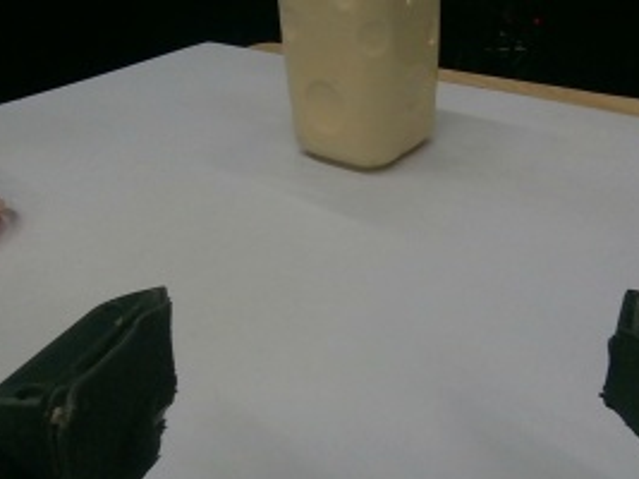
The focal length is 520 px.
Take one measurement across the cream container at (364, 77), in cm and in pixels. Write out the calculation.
True size ≈ 9.8 cm
Opposite edges: (288, 85), (436, 85)
Size in the image = 436 − 288 = 148 px
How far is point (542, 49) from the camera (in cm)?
184.3
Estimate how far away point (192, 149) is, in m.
0.40
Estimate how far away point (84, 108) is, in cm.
49.2
